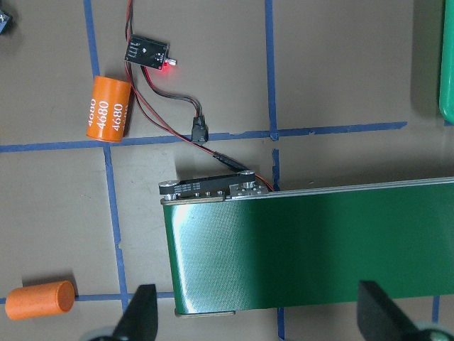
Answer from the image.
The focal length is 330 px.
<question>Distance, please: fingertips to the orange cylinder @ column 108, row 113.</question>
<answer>about 13.3 inches</answer>
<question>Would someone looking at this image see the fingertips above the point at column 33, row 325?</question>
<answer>yes</answer>
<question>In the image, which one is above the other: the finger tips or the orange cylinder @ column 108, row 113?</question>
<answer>the orange cylinder @ column 108, row 113</answer>
